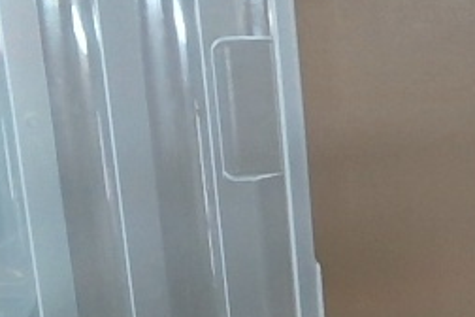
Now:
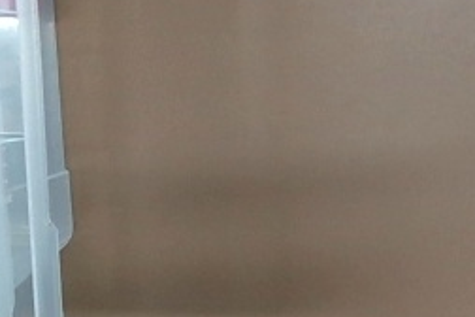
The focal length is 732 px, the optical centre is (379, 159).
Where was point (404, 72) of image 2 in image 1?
[392, 101]
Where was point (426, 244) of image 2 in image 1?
[422, 275]
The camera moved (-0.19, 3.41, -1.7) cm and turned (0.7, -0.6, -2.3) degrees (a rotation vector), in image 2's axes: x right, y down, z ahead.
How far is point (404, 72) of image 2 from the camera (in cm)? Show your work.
In image 1: (392, 101)
Lens distortion: small
Corrected for the turn = (392, 101) rotated by (-0.7, 0.6, 2.3) degrees = (402, 111)
Parallax in y = 111 − 72 = 39 px
Pixels from centre = 111 − 159 = -48 px
Depth = (focal length × move down − pixels from centre × move ahead) / parallax = (732 × 3.41 − (-48) × (-1.7)) / 39 = (2496.12 − 81.6) / 39 = 2414.52 / 39 = 61.9 cm
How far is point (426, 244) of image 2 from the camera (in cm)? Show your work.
In image 1: (422, 275)
Lens distortion: small
Corrected for the turn = (422, 275) rotated by (-0.7, 0.6, 2.3) degrees = (425, 286)
Parallax in y = 286 − 244 = 42 px
Pixels from centre = 286 − 159 = 127 px
Depth = (focal length × move down − pixels from centre × move ahead) / parallax = (732 × 3.41 − 127 × (-1.7)) / 42 = (2496.12 − (-215.9)) / 42 = 2712.02 / 42 = 64.6 cm
